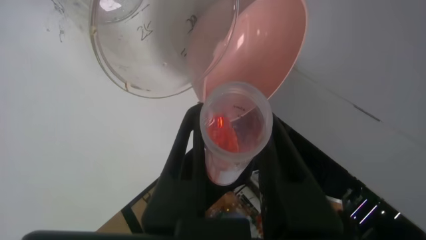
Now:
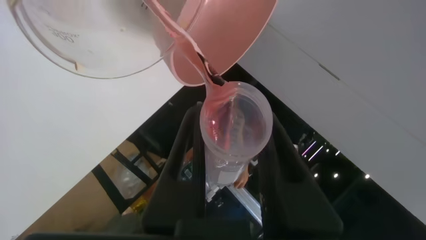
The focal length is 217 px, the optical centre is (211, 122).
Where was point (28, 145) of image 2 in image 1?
[73, 167]
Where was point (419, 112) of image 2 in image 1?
out of view
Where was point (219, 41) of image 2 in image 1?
[249, 81]
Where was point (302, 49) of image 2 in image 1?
[334, 91]
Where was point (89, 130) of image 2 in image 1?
[126, 160]
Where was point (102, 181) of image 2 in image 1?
[130, 223]
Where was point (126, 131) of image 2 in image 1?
[159, 166]
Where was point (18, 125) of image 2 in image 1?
[70, 147]
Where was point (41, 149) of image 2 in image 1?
[83, 174]
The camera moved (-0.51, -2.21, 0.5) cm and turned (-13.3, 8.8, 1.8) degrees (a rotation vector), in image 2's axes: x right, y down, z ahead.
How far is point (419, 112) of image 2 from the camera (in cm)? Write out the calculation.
In image 1: out of view, so can't triangulate
Depth by eye ≈ 29.1 cm
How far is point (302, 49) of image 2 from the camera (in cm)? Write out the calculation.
In image 1: (334, 91)
Lens distortion: small
Corrected for the turn = (334, 91) rotated by (13.3, -8.8, -1.8) degrees = (297, 38)
Shift in y = 38 − 49 = -11 px
Pixels from centre = 38 − 122 = -84 px
Depth = (focal length × move down − pixels from centre × move ahead) / shift = (217 × (-2.21) − (-84) × 0.5) / (-11) = (-479.57 − (-42)) / (-11) = -437.57 / (-11) = 39.8 cm
